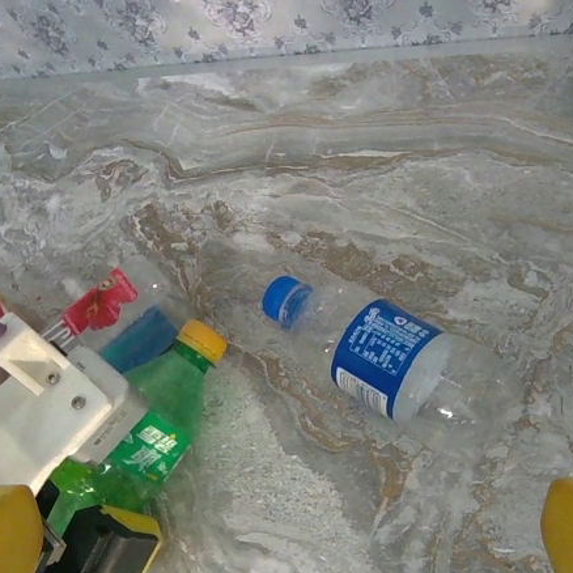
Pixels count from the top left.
Which edge of the image, left or right, is the green bottle at (135, 470) closer to than the gripper is?
1. right
2. left
Answer: 2
To protect a centred gripper from the green bottle at (135, 470), on which side should a bumper pad go, right or left?
1. right
2. left
Answer: 2
